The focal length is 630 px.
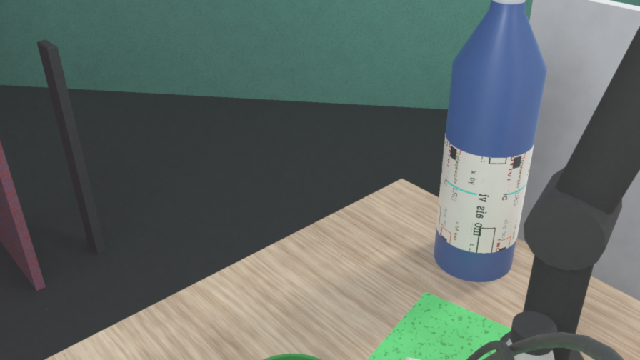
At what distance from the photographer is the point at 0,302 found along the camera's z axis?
6.799ft

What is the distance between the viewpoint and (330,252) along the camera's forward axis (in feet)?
2.42

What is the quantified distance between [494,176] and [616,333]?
0.20 meters

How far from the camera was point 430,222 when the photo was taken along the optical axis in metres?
0.79

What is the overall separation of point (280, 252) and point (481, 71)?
31.3 centimetres

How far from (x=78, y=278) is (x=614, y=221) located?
2.03 m

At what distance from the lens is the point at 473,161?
0.62 m

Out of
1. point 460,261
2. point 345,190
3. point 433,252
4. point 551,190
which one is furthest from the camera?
point 345,190

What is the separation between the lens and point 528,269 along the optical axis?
0.71m

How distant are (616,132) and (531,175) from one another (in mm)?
671

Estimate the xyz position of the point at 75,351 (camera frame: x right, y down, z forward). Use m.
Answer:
(-0.237, 0.165, 0.612)

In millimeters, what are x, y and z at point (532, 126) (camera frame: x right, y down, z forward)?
(204, -51, 607)

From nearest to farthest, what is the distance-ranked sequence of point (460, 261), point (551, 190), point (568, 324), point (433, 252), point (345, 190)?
point (551, 190), point (568, 324), point (460, 261), point (433, 252), point (345, 190)

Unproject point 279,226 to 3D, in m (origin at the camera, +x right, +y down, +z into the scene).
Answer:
(-0.154, 0.179, 2.416)

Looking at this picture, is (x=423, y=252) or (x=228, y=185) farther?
(x=228, y=185)

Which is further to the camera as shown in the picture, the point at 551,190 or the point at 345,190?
the point at 345,190

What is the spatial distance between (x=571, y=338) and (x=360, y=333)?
0.41 m

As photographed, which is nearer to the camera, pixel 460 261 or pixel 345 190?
pixel 460 261

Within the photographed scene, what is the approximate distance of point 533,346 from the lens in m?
0.30

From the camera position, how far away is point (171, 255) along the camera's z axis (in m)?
2.27

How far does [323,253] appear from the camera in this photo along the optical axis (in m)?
0.74

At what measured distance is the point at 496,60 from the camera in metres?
0.57

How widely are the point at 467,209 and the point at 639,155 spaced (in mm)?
244
